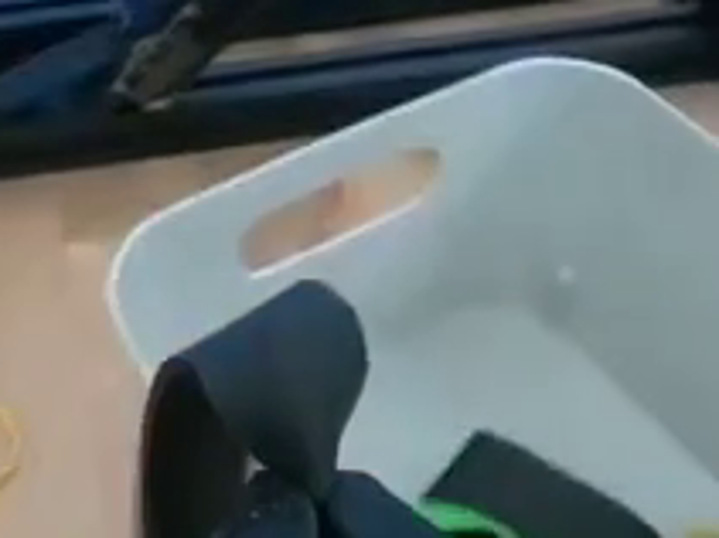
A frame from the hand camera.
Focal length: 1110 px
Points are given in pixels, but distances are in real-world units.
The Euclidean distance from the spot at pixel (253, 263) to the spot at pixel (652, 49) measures 17.5 centimeters.
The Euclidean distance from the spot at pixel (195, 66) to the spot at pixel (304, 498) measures 23.9 centimeters.
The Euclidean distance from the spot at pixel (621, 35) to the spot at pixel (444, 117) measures 14.5 centimeters.
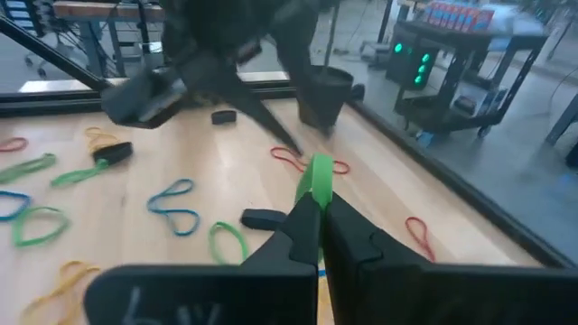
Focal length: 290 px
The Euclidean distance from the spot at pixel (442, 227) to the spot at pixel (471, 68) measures 248.4 centimeters.
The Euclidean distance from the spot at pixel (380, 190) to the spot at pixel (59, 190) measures 46.4 centimeters.
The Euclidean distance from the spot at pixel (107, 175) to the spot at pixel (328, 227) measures 44.5 centimeters.
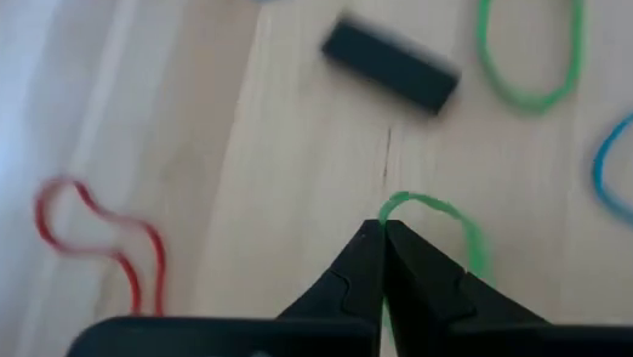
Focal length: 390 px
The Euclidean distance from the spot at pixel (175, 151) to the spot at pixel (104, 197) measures 4.5 centimeters.
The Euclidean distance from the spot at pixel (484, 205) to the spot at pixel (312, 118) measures 7.9 centimeters.
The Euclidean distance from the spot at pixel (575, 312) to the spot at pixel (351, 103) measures 11.1 centimeters.
